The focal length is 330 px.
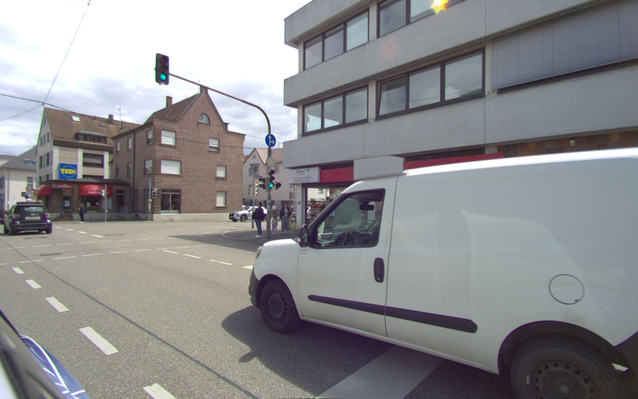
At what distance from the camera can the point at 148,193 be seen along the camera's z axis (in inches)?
1534

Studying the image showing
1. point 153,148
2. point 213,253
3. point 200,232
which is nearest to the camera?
point 213,253

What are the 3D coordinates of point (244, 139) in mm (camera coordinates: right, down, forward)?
(-8549, -7112, 40934)

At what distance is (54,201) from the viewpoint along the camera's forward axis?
111 feet

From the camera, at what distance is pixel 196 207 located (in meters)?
36.1

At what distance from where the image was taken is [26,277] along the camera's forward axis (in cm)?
688

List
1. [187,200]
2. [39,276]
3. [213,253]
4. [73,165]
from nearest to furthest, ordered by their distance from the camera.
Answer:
1. [39,276]
2. [213,253]
3. [187,200]
4. [73,165]

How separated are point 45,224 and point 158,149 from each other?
58.8 ft

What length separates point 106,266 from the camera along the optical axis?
26.3 feet

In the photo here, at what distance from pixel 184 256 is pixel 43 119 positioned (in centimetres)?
5635

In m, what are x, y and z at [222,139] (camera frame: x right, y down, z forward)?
(-10.63, -6.71, 38.66)

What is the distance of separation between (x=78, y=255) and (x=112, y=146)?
48.1 metres

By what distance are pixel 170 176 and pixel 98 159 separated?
87.0 feet

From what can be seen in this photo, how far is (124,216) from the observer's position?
117 feet

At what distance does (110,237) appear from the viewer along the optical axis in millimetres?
16220

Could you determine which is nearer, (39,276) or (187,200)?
(39,276)

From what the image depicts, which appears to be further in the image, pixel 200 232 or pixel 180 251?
pixel 200 232

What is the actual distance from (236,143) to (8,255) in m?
30.9

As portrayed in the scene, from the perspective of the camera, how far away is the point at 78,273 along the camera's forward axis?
7.31 metres

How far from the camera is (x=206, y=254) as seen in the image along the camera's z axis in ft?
34.2

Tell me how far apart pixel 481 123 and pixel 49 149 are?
55.9 m

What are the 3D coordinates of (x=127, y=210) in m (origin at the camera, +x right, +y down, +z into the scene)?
(-21.11, 1.31, 37.48)

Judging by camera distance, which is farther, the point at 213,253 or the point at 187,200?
the point at 187,200
